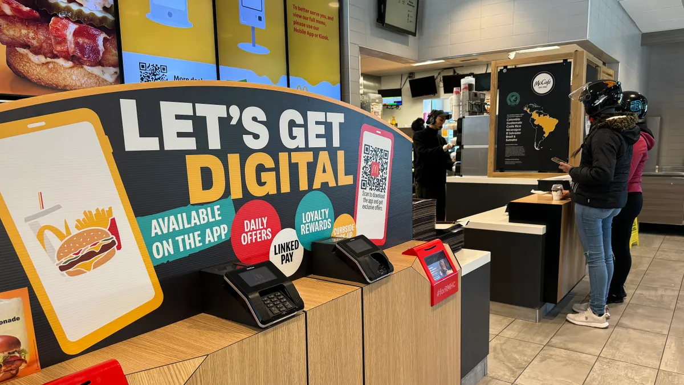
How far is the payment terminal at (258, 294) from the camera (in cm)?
115.5
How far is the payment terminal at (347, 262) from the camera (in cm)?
149.7
